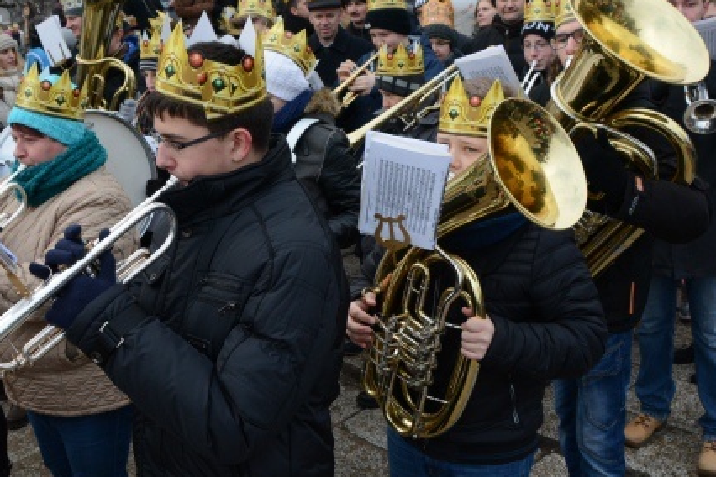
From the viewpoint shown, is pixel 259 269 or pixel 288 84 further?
pixel 288 84

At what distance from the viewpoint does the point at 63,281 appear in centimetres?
201

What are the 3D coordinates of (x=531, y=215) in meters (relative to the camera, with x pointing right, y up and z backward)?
(0.46, 0.06, -2.14)

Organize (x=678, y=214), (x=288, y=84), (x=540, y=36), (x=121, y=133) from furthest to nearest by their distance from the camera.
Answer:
(x=540, y=36) > (x=121, y=133) > (x=288, y=84) > (x=678, y=214)

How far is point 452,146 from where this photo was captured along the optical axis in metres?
2.54

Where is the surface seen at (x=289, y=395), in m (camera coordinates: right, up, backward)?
(-0.17, -0.38, -1.90)

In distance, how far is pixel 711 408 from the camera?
4.10 meters

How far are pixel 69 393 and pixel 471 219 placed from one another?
162cm

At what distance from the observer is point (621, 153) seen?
2.99m

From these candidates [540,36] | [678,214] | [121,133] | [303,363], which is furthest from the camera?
[540,36]

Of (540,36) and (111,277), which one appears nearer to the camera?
(111,277)

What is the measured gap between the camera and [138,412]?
88.7 inches

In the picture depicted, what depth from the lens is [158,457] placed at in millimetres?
2182

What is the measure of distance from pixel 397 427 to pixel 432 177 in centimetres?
91

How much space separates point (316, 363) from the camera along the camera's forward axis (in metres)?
1.99

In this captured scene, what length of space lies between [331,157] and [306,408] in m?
1.93

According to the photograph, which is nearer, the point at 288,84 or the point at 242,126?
the point at 242,126

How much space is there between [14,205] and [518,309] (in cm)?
205

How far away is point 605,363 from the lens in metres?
3.24

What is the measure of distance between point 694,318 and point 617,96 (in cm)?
163

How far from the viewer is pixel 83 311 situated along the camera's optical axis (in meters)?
1.90

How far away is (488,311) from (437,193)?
0.54 m

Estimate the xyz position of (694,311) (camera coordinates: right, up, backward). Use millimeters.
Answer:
(1681, -368, -4134)
